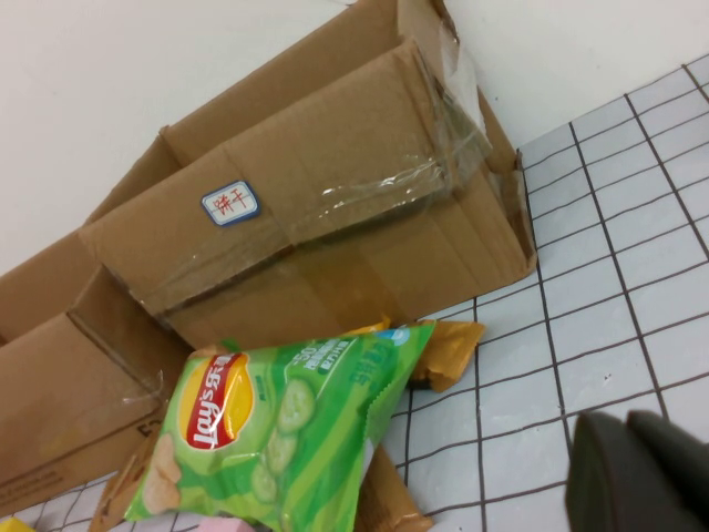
How far back from the lens is pixel [141, 178]? Answer in cm.
Answer:
55.4
Need the farther of pixel [127, 224] and the green chips bag located at [277, 427] from the camera.
Answer:
pixel [127, 224]
Report the point-to-point distance between the green chips bag located at [277, 427] and pixel [369, 215]. Answer in cm.
Answer:
14.4
What is the Euclidean distance between pixel [133, 221] and pixel [127, 224]? Answer in cm.
Answer:
0.5
Which one is closer up, pixel [280, 49] or pixel [369, 215]?
Answer:
pixel [369, 215]
